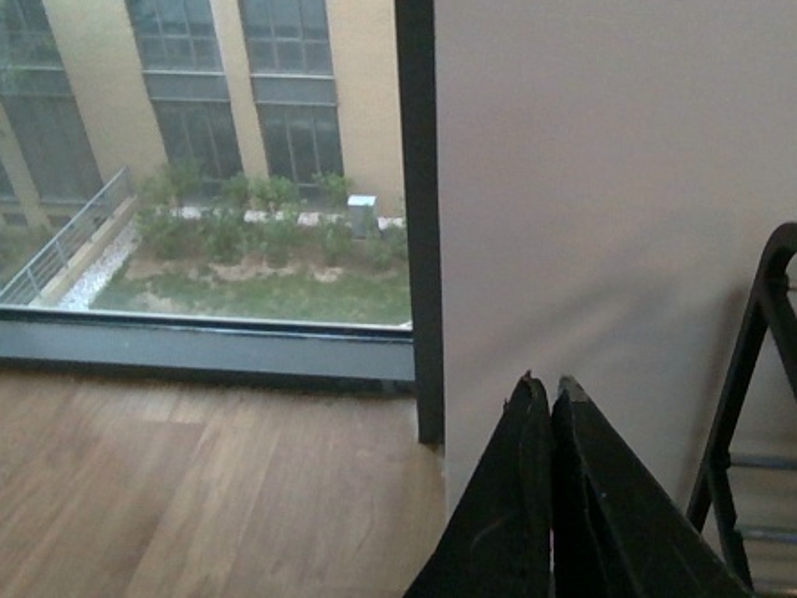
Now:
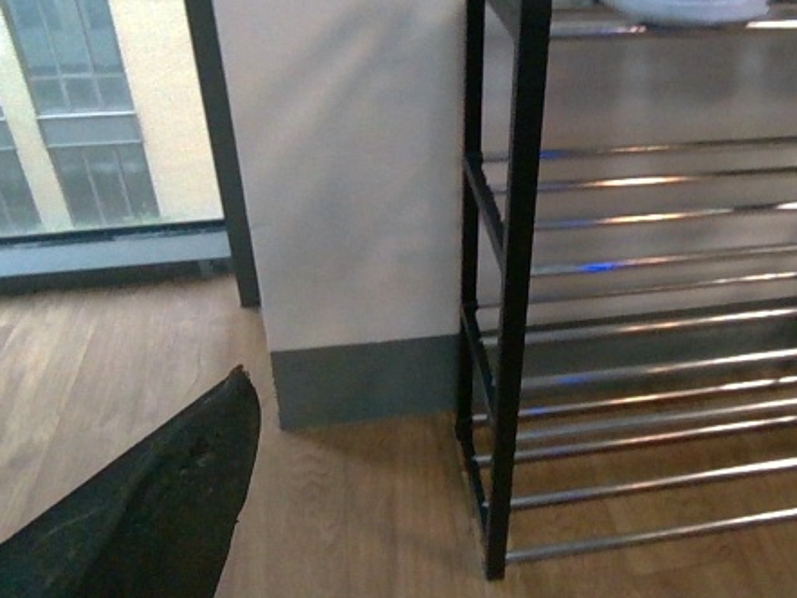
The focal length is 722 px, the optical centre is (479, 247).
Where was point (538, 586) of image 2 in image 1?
out of view
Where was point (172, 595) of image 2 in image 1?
on the gripper
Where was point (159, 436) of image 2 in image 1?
on the gripper
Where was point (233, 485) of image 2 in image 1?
on the gripper
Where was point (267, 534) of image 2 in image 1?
out of view
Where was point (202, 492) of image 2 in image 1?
on the gripper
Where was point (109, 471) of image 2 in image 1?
on the gripper
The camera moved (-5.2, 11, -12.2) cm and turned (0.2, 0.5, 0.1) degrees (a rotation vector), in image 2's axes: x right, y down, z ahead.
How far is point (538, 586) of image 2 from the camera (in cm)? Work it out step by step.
In image 1: out of view, so can't triangulate
Estimated depth ≈ 63.5 cm
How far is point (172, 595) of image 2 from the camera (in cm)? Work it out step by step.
In image 1: it moves with the camera, so can't triangulate
Estimated depth ≈ 7.8 cm
